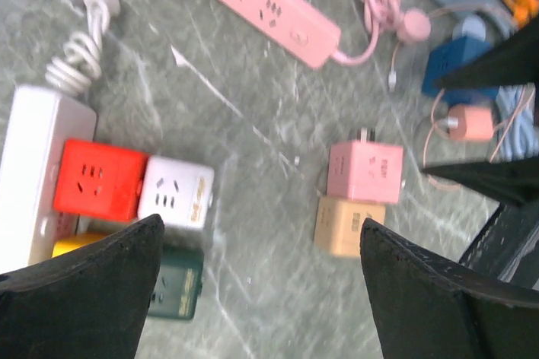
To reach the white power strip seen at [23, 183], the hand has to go left.
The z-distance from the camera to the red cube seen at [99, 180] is 10.3 inches.
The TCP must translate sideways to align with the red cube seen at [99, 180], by 5.3 inches left.
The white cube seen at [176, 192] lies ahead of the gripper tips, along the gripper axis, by 3.6 inches.
